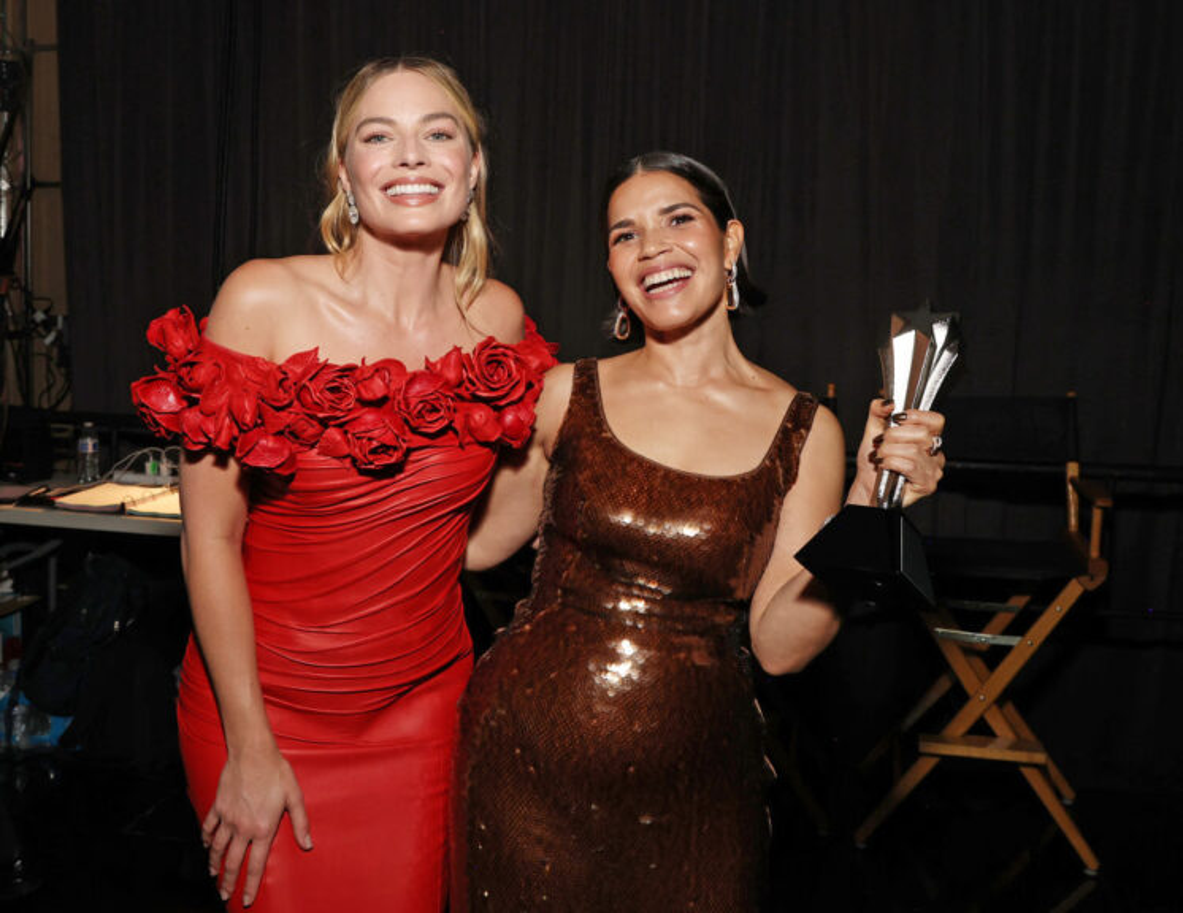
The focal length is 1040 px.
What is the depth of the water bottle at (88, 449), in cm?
415.2
